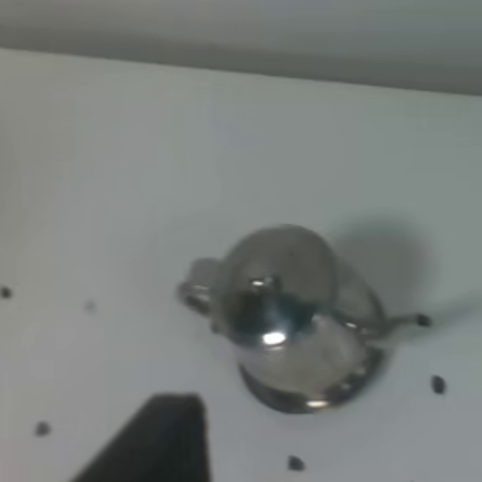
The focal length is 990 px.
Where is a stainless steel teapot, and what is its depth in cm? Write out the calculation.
Location: (302, 317)
Opposite edges: (237, 360), (348, 267)
Size in pixels = sqrt((348 - 237)^2 + (360 - 267)^2) = 145 px
Actual size: about 7.9 cm
Distance = focal length * actual size / size in pixels = 990 * 7.9 / 145 = 53.9 cm
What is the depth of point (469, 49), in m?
0.700
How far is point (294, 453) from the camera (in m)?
0.567
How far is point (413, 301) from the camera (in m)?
0.598
